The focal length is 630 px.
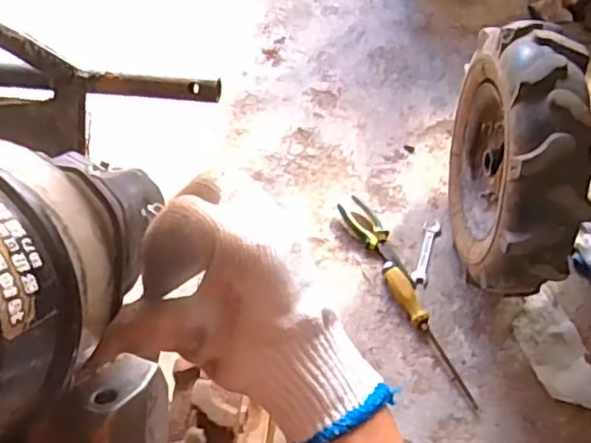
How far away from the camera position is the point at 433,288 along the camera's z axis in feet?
3.92

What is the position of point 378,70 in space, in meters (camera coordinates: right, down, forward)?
(0.203, -0.371, 1.535)

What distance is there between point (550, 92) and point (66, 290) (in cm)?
74.4

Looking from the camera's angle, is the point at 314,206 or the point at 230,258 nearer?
the point at 230,258

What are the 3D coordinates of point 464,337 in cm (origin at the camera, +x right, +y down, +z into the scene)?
(30.6, 21.0, 113.4)

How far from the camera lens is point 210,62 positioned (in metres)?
1.54

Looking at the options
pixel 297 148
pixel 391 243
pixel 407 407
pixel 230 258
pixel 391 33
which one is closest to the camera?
pixel 230 258

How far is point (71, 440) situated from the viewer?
35.1 centimetres

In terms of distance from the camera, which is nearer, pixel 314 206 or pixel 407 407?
pixel 407 407

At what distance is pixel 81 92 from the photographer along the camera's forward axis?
55.8 centimetres

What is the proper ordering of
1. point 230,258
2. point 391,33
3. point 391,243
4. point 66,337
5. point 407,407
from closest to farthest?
point 66,337 → point 230,258 → point 407,407 → point 391,243 → point 391,33

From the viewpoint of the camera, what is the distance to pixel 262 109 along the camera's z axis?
1.42 metres

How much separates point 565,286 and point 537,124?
1.555 feet

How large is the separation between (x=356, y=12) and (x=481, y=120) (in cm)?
67.3

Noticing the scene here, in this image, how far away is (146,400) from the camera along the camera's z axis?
1.225ft

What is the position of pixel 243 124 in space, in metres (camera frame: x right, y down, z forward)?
(-0.116, -0.215, 1.391)

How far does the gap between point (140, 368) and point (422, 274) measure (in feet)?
2.92

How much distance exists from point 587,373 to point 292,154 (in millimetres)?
712

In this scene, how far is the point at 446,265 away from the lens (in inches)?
48.40

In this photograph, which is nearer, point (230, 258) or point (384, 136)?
point (230, 258)

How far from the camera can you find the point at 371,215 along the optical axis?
1.23 m

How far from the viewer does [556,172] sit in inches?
32.42

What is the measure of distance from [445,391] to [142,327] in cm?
85.4
